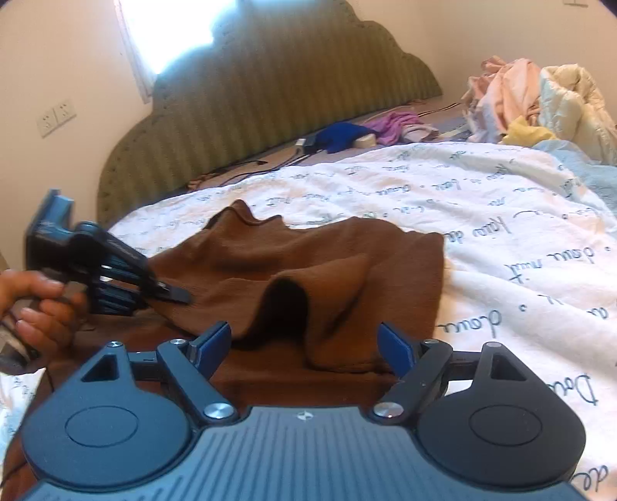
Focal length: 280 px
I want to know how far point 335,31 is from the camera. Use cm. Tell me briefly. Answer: Estimated at 113.0 cm.
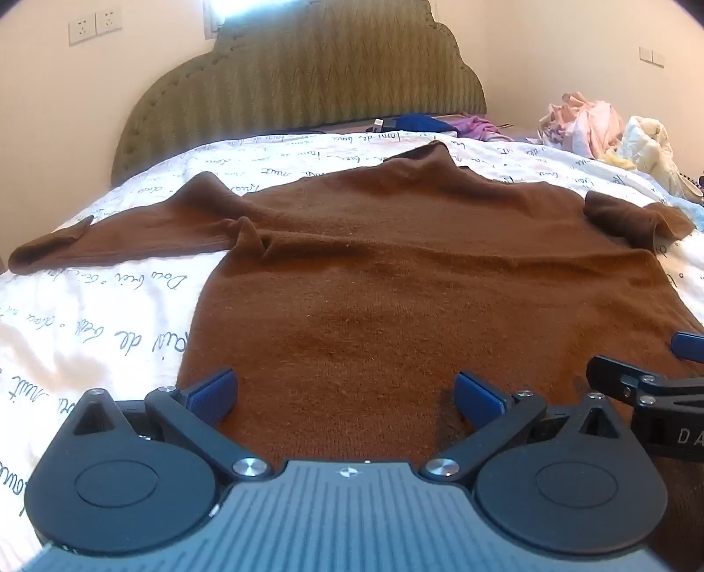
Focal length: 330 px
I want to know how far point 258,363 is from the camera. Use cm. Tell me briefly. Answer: Estimated at 16.2 cm.
